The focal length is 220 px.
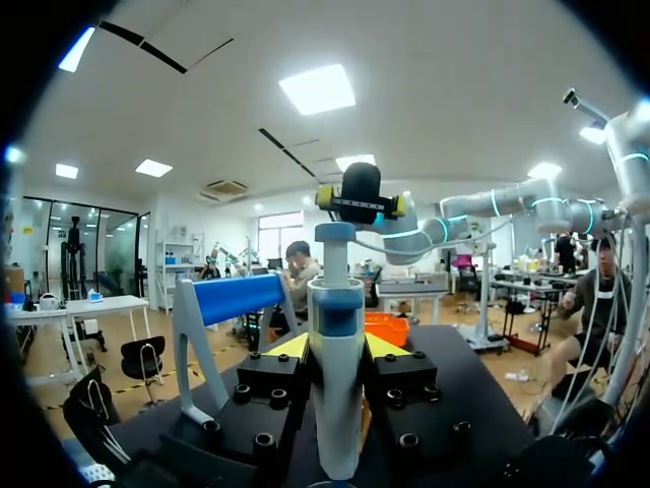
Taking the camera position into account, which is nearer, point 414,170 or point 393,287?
point 393,287

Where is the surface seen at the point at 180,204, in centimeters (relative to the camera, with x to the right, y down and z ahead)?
(-358.3, -114.2, 395.3)

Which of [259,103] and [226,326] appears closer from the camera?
[259,103]

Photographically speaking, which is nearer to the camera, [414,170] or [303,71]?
[303,71]

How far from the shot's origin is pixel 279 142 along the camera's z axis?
8.395 ft

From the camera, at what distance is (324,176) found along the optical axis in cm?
390.7

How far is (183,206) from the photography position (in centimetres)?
402.9

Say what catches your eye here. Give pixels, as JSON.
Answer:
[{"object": "pipette", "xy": [335, 408]}]

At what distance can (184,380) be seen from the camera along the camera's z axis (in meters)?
0.256

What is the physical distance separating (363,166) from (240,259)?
3.046m

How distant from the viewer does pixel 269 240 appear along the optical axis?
245.69 inches

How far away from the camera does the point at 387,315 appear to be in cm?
81.4

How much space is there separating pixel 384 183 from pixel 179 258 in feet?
15.251

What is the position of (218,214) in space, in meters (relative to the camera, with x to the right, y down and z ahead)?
(-3.146, -1.087, 5.161)

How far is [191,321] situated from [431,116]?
8.919ft

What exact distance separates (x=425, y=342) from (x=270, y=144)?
9.470 feet

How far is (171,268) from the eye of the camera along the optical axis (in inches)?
140.10

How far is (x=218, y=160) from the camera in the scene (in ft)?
8.995
